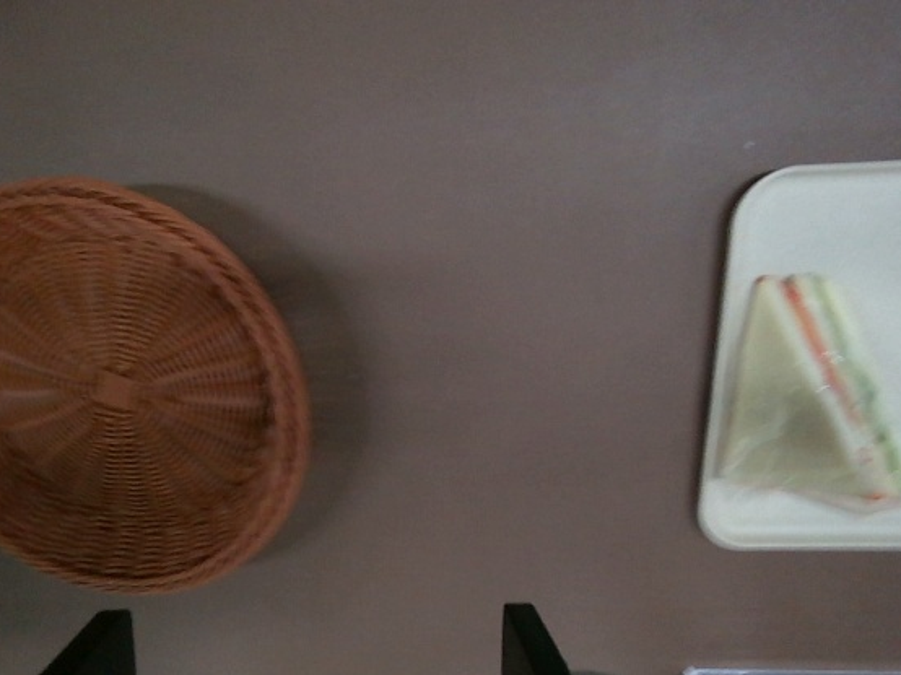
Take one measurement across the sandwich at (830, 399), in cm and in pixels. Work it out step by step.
True span ~ 13.7 cm
Endpoints: (810, 498), (848, 312)
Apparent span = sqrt((848 - 810)**2 + (498 - 312)**2) = 190 px
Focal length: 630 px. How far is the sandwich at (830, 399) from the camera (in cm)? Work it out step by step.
Distance = focal length * true span / apparent span = 630 * 13.7 / 190 = 45.4 cm
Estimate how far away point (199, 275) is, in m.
0.428
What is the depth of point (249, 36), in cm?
39.4
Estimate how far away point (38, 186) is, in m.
0.375
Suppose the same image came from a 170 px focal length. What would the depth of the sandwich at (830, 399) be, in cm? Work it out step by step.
Distance = focal length * true span / apparent span = 170 * 13.7 / 190 = 12.3 cm
